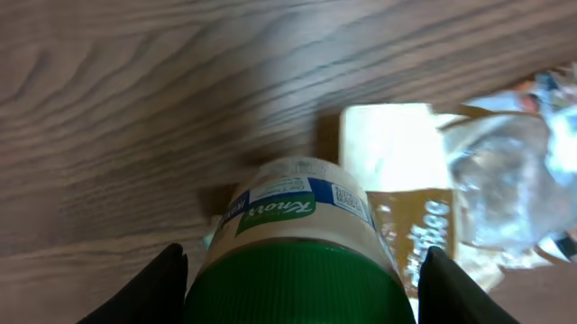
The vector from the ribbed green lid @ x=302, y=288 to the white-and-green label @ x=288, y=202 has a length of 3.2cm.
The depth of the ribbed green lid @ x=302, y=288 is 7.1cm.
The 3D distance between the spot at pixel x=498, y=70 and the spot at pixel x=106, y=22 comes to 24.8cm.
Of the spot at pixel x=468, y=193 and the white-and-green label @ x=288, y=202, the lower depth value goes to the white-and-green label @ x=288, y=202.
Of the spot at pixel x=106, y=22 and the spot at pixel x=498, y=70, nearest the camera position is the spot at pixel x=106, y=22.
